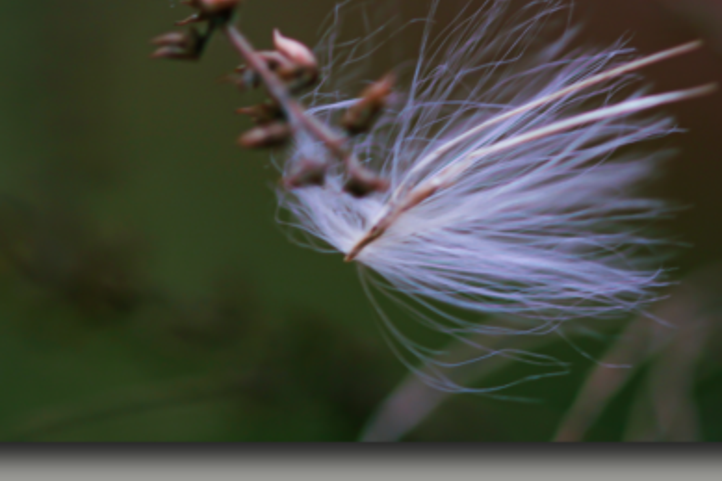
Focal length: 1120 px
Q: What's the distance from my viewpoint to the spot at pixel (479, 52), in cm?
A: approximately 13.7 centimetres
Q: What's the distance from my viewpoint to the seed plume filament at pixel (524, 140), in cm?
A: approximately 10.0 centimetres
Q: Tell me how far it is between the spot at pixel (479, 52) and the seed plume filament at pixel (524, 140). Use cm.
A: approximately 3.8 centimetres
